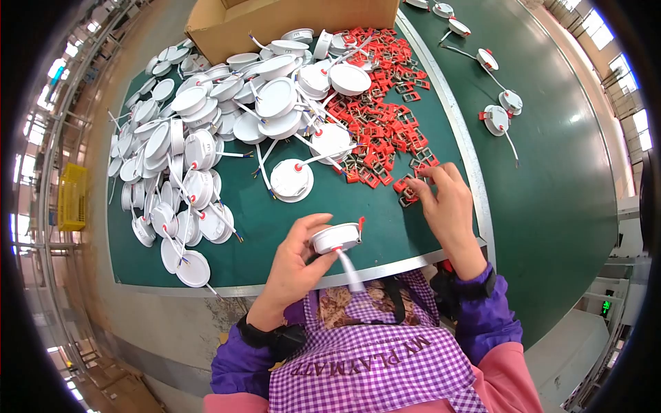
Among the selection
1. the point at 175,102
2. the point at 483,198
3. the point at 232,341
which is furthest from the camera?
the point at 483,198

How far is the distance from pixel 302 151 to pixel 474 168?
0.323 metres

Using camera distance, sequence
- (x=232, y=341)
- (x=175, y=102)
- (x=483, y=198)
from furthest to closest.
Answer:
(x=483, y=198), (x=175, y=102), (x=232, y=341)

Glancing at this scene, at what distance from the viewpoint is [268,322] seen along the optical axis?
23.8 centimetres

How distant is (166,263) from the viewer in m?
0.303

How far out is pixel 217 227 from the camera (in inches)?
12.41

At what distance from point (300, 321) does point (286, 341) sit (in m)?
0.076

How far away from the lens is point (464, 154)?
34.0 cm

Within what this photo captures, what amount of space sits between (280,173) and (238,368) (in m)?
0.317

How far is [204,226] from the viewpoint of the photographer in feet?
1.051

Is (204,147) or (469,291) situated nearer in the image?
(469,291)

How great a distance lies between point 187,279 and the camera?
29.1 cm

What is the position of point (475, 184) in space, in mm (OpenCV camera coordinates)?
(260, -34, 329)

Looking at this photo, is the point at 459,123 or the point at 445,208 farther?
the point at 459,123

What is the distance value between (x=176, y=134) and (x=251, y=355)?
353 millimetres

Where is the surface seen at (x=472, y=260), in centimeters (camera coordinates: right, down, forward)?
(18.7, 7.8, 23.6)

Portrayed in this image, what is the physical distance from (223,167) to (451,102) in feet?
1.553

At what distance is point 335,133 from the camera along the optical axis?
12.90 inches

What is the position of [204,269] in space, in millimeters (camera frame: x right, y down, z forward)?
(-224, 114, 300)

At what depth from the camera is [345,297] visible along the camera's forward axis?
1.188 feet

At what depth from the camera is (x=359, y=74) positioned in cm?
32.6

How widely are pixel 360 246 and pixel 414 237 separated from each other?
9.1 cm
